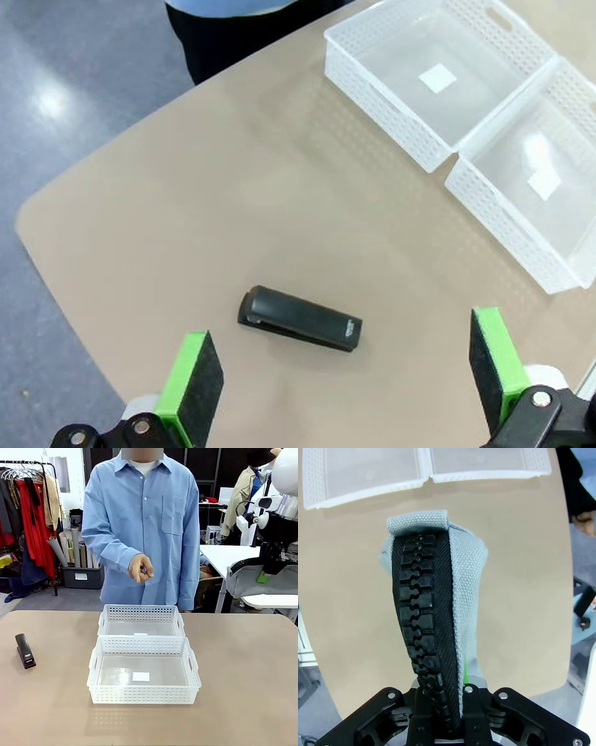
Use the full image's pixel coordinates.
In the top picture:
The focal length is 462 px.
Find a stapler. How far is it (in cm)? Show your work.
Position in the image: (300, 319)
Edges: (242, 303), (359, 334)
Size in pixels = √((359 - 242)² + (334 - 303)²) = 121 px
True size ≈ 11.5 cm
Distance = focal length · true size / size in pixels = 462 · 11.5 / 121 = 43.9 cm
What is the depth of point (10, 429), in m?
1.055
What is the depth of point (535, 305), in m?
0.503
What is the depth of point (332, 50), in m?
0.542
